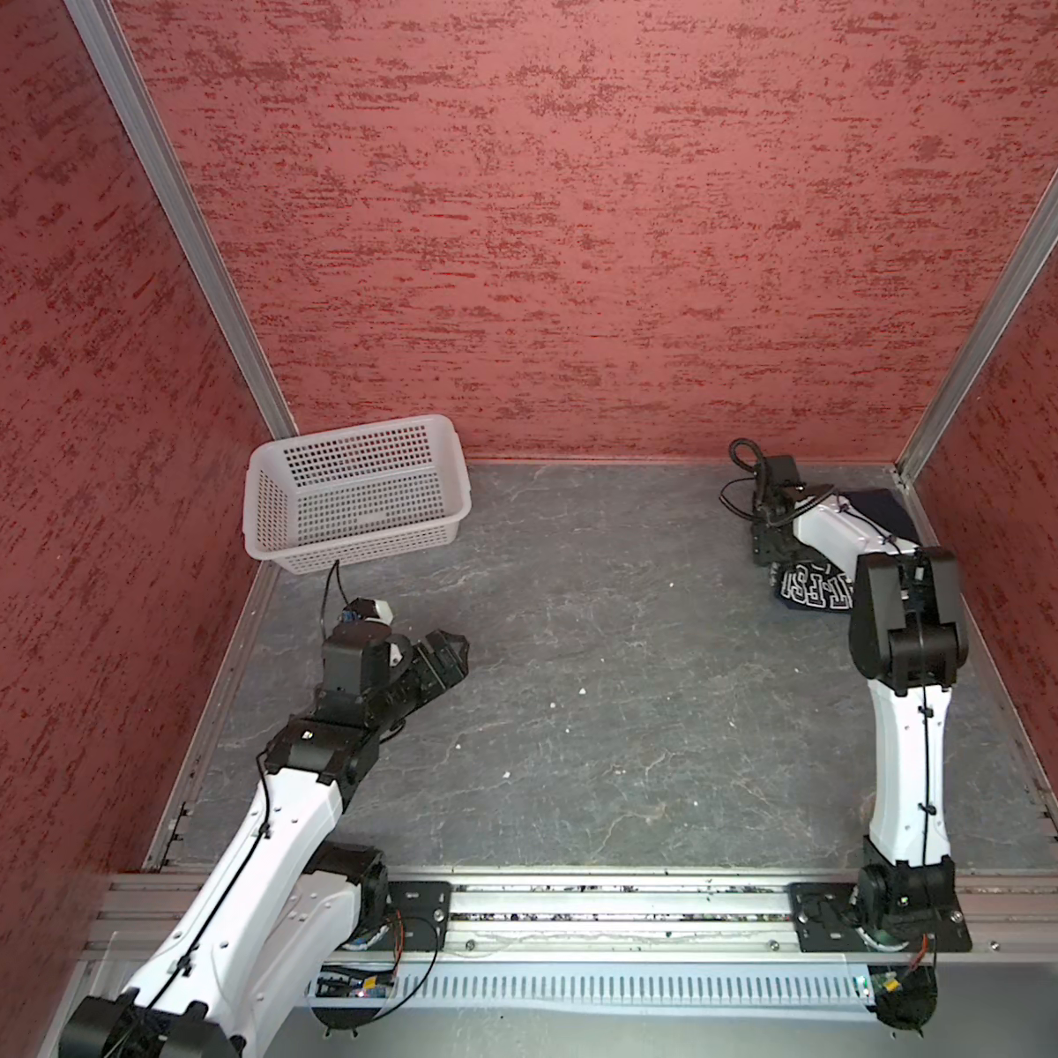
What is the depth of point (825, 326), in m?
1.040
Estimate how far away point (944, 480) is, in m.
1.175
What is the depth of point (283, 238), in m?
0.930
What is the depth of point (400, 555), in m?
1.078
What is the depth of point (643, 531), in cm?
113.9
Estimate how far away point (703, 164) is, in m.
0.843
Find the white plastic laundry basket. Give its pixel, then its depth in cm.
(320, 500), 116.8 cm
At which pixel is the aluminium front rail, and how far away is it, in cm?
(542, 919), 76.4 cm
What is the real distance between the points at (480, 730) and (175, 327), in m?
0.714
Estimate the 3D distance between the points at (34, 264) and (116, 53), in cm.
29.0
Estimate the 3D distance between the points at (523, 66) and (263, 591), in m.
0.879
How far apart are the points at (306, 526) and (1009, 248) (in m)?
1.211
